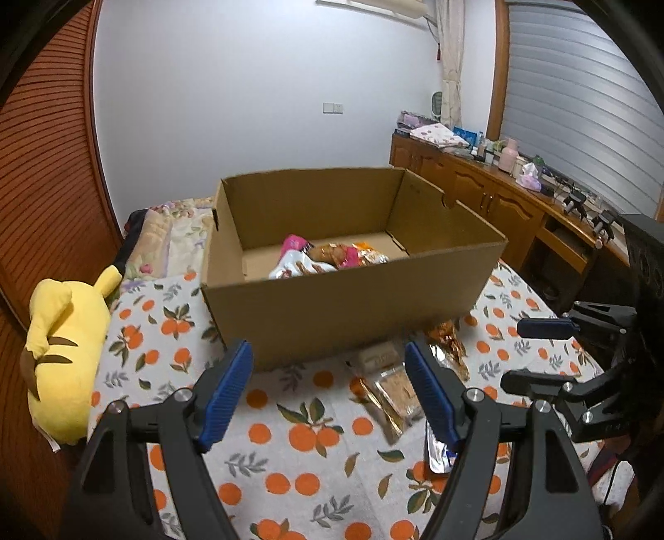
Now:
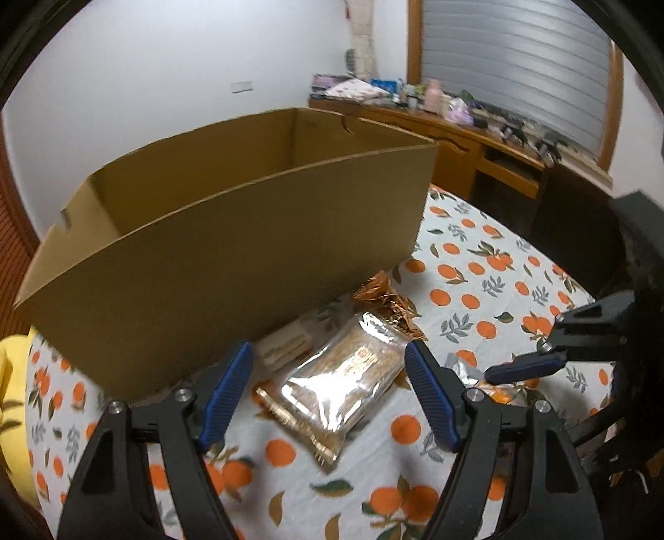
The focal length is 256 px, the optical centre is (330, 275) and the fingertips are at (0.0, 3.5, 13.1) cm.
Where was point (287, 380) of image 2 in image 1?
[376, 380]
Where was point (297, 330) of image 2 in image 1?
[389, 348]
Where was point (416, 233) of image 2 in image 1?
[477, 298]
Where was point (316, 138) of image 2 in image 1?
[416, 201]
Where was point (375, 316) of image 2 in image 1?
[441, 350]
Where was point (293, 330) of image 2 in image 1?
[387, 347]
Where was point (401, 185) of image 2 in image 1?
[479, 267]
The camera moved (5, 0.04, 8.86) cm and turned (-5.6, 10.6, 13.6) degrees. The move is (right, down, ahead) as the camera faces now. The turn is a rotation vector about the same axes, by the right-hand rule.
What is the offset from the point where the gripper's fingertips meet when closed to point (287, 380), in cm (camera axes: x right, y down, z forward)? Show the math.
In image 1: (376, 380)
Lens distortion: too large to triangulate
Estimated depth ≈ 14.6 cm
Right of the camera ≈ -2.6 cm
Down from the camera ≈ 6.4 cm
Offset = (right, down, depth) − fingertips = (-2.6, 6.4, 14.6) − (0.0, 3.5, 13.1) = (-2.6, 2.9, 1.5) cm
Between the fingers? no
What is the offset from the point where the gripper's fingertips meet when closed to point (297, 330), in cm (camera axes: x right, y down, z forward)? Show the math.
In image 1: (389, 348)
Lens distortion: too large to triangulate
Estimated depth ≈ 17.6 cm
Right of the camera = (x − centre x) × depth ÷ focal length = (297 − 330) × 17.6 ÷ 256 = -2.3 cm
Down from the camera = (y − centre y) × depth ÷ focal length = (330 − 275) × 17.6 ÷ 256 = 3.8 cm
Offset = (right, down, depth) − fingertips = (-2.3, 3.8, 17.6) − (0.0, 3.5, 13.1) = (-2.3, 0.3, 4.5) cm
Between the fingers? no
